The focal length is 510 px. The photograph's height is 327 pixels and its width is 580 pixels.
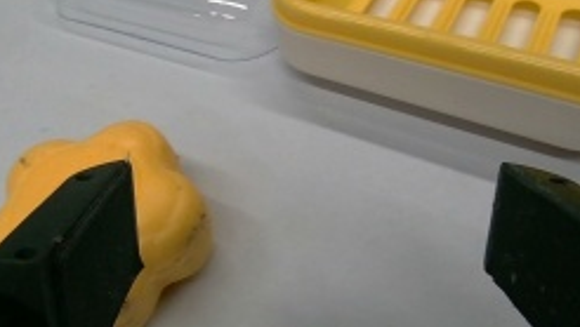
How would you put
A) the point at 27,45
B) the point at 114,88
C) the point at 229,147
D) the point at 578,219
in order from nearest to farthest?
the point at 578,219, the point at 229,147, the point at 114,88, the point at 27,45

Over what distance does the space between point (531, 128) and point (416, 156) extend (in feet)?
0.12

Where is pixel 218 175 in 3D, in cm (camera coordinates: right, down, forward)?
(-2.6, 0.4, 18.1)

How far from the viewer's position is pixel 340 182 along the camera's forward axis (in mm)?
174

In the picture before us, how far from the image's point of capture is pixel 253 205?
0.17 metres

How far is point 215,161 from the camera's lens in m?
0.18

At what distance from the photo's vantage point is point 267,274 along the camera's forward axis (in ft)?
0.51

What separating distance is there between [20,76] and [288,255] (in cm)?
15.4

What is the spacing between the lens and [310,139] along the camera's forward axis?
186 millimetres

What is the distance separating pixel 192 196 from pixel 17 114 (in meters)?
0.12

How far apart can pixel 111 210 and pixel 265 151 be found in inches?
3.96

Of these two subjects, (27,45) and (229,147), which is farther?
(27,45)

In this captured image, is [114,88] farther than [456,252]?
Yes

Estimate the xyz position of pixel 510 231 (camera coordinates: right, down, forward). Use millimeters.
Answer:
(41, 13, 97)

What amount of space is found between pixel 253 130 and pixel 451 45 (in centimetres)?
7.5

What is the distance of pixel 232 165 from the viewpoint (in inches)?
7.20

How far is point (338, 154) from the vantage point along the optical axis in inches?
7.12

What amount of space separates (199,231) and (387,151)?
0.07 meters

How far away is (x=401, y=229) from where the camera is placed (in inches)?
6.35

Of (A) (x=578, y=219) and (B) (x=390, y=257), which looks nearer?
(A) (x=578, y=219)

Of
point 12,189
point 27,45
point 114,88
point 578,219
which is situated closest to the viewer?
point 578,219

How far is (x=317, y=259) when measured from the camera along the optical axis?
158 millimetres

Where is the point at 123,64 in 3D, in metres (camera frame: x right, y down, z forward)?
(-0.073, -0.043, 0.222)
